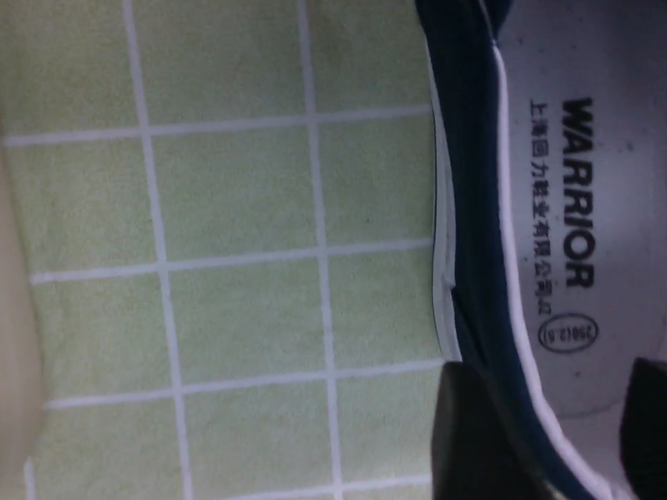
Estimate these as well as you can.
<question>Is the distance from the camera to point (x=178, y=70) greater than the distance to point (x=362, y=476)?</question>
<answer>No</answer>
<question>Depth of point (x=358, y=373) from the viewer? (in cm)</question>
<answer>The distance from the camera to point (x=358, y=373) is 19.9 centimetres.</answer>
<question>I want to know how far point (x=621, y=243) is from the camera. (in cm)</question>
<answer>Along the camera's viewing axis, point (x=621, y=243) is 19.5 centimetres out.</answer>
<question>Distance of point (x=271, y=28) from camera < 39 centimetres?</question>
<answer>Yes</answer>
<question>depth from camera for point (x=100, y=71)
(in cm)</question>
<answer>From where the picture was taken, point (x=100, y=71) is about 17.6 centimetres away.</answer>
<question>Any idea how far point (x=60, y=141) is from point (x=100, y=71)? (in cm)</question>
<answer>The 3D distance between point (x=60, y=141) and point (x=100, y=71) comes to 2.3 centimetres.</answer>
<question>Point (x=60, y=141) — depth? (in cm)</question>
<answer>The distance between the lens and point (x=60, y=141) is 17.7 centimetres.</answer>
